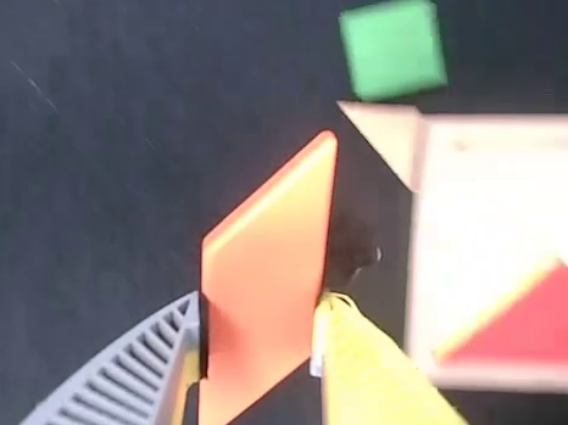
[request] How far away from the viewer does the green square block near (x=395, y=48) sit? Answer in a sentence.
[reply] That's 235 millimeters.
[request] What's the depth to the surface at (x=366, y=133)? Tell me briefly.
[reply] Estimated at 237 millimeters.
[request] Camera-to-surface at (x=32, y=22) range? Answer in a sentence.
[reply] The camera is 237 millimeters from the surface at (x=32, y=22).
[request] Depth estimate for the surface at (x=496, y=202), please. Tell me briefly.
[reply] Looks like 242 millimeters.
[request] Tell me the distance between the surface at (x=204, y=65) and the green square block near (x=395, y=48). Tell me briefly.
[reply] Straight line: 81 millimeters.
